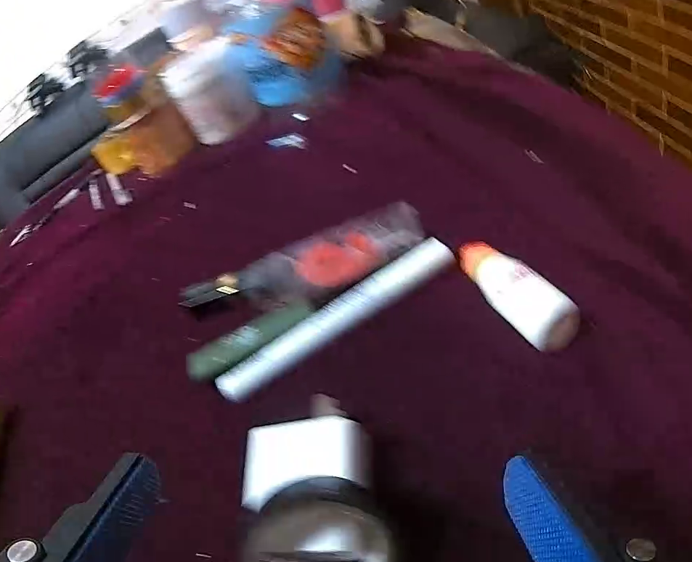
distance camera point (152, 416)
(a) 25 cm (b) 45 cm
Answer:
(a)
Out of the glue bottle at (523, 304) and the white cube at (306, 453), which one is the farther away?
(a) the white cube (b) the glue bottle
Answer:
(b)
Does the tape roll at (320, 555) fall at a range of less than 5.3 cm from the camera?
(a) No (b) Yes
Answer:
(a)
Who is nearer to the camera, the white tube at (338, 319) or point (646, 52)?
(a) the white tube at (338, 319) (b) point (646, 52)
Answer:
(a)
The green marker at (244, 344) is how far from the camera?
(a) 24 cm (b) 47 cm
Answer:
(a)
Is it point (168, 273) or point (336, 268) that's closer to the camera?
(a) point (168, 273) (b) point (336, 268)
Answer:
(b)
What's nearer the camera in this picture, point (667, 279) or point (175, 2)?
(a) point (175, 2) (b) point (667, 279)
Answer:
(b)
